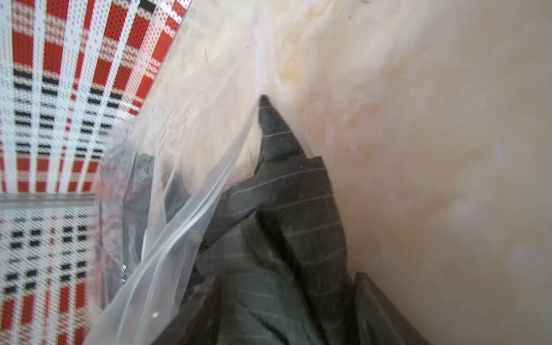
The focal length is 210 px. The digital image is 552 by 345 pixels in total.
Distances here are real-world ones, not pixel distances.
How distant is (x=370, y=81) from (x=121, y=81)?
1.769 ft

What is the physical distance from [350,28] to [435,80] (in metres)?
0.07

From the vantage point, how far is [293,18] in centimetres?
18.3

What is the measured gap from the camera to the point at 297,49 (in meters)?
0.17

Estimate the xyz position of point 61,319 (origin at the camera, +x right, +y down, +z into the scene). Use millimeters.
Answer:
(-612, 392, 636)

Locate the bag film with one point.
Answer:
[176, 231]

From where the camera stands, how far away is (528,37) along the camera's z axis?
8.6cm

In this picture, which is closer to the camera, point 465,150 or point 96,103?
point 465,150

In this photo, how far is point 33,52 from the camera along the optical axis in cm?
38.3

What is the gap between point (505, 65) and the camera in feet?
0.29

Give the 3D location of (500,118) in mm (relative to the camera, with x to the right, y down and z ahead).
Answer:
(97, -22, 88)

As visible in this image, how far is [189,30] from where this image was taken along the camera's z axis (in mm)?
354

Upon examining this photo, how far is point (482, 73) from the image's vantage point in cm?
9.4

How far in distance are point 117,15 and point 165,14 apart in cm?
7.6

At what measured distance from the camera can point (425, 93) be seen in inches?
4.20

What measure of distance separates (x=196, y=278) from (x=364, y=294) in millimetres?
134

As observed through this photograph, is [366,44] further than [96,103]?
No

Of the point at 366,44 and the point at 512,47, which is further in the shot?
the point at 366,44

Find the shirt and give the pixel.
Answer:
(291,214)
